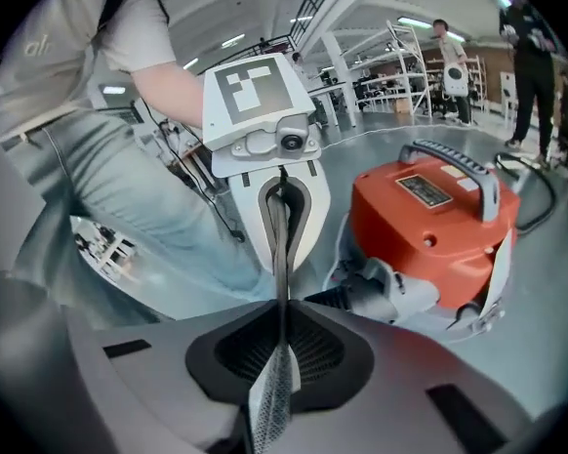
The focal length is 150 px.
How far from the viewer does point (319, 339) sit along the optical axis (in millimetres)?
70

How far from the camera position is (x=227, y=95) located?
9.1cm

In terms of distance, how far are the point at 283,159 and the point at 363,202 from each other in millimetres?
94

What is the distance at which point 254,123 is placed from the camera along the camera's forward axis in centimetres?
9.7

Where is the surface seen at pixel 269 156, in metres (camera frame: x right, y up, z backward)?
(-0.013, 0.064, -0.125)

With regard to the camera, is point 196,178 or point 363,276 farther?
point 196,178

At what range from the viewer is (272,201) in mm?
147

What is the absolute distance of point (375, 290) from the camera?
0.384 feet

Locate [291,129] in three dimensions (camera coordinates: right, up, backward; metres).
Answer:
(0.006, 0.075, -0.101)

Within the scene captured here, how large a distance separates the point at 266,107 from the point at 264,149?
0.03 meters

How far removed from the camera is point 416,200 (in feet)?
0.39

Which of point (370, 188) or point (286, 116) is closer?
point (286, 116)

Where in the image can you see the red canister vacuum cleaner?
(432, 222)

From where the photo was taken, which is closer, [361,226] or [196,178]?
[361,226]

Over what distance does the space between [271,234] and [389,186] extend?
0.463ft

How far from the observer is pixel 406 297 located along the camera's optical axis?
4.19 inches

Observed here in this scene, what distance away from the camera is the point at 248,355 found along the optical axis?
7.1cm

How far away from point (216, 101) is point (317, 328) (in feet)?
0.58
